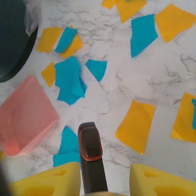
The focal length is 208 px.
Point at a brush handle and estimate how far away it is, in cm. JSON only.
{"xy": [89, 155], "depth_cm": 15.2}
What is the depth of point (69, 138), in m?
0.360
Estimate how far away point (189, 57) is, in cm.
27.2
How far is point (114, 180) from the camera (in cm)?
29.6
